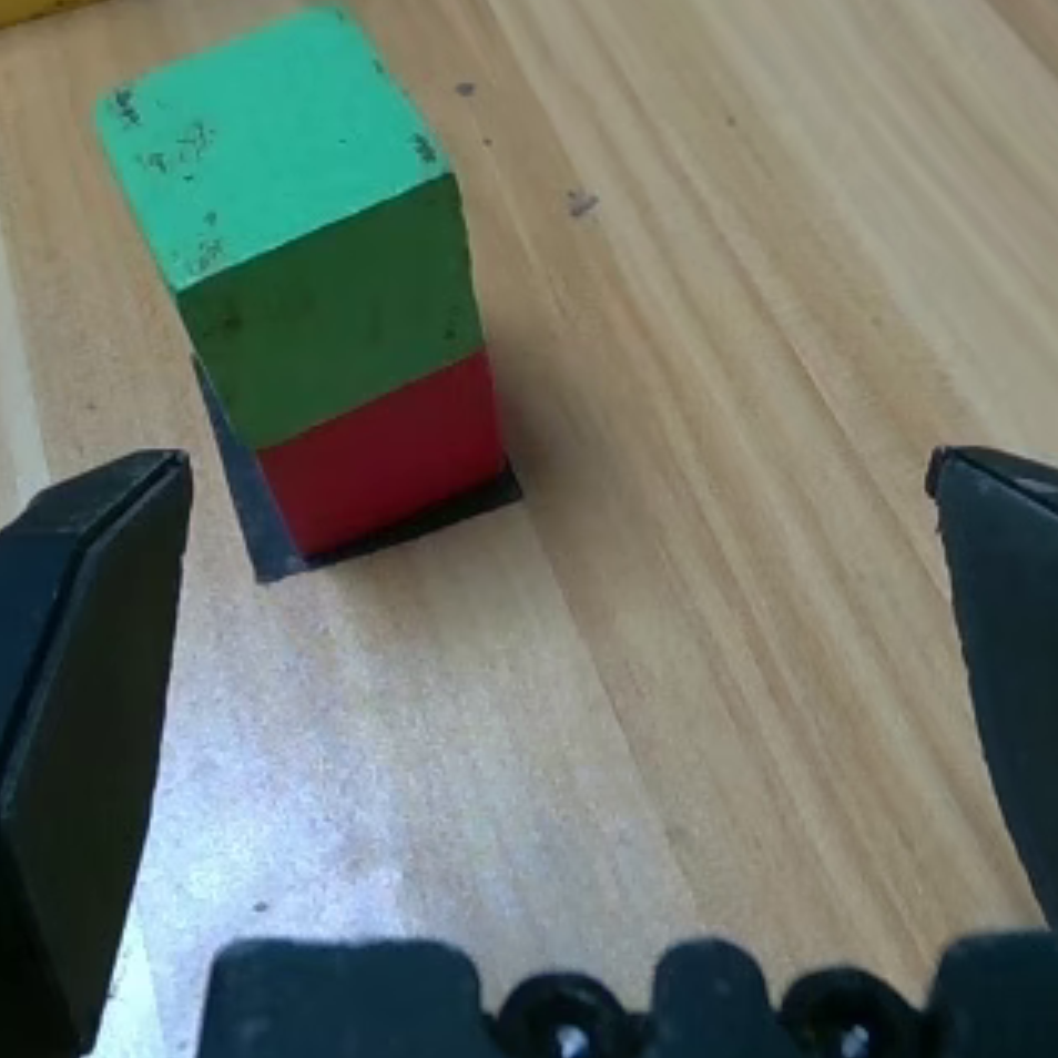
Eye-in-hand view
<question>Were the photo printed and hung upside down on a wall, which of the red block at (x=410, y=447) or the green block at (x=291, y=187) would be seen nearer the ceiling?</question>
<answer>The red block</answer>
<question>Suppose the planner mirrors the frame horizontally. Which side, right or left, holds the green block at (x=291, y=187)?</question>
<answer>Right</answer>
<question>Suppose the wrist-camera picture is spun 180 degrees. Of the red block at (x=410, y=447) or the green block at (x=291, y=187), which ends up closer to the image's top?</question>
<answer>The red block</answer>
